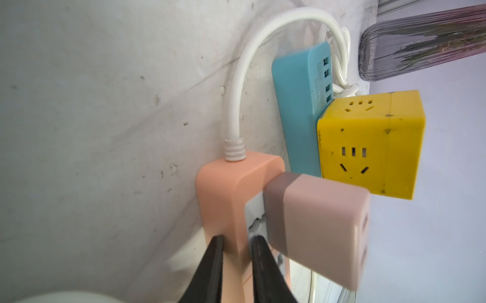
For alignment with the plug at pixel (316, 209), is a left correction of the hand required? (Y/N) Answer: N
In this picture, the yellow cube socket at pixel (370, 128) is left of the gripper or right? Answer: right
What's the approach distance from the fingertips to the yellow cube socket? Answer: 5.1 cm
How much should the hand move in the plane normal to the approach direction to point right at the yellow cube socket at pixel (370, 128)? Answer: right: 9.3 cm, up: 4.6 cm
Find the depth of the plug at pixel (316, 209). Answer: 8.1 cm
